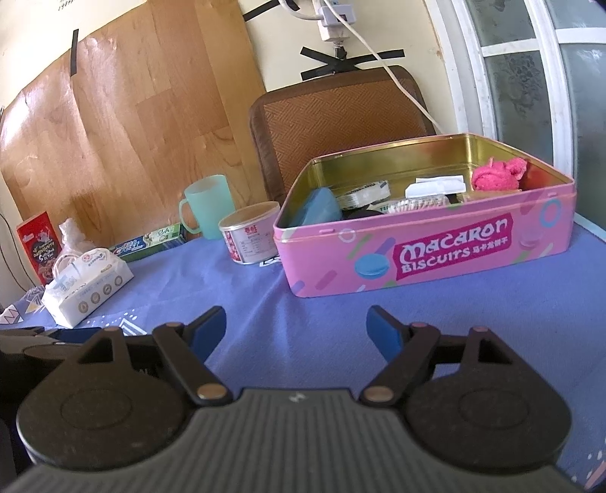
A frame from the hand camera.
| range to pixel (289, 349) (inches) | 8.1 |
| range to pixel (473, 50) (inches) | 16.2 |
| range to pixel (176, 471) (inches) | 1.3 |
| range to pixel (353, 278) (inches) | 9.5 |
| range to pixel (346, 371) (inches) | 6.9 |
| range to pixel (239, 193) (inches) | 22.9 |
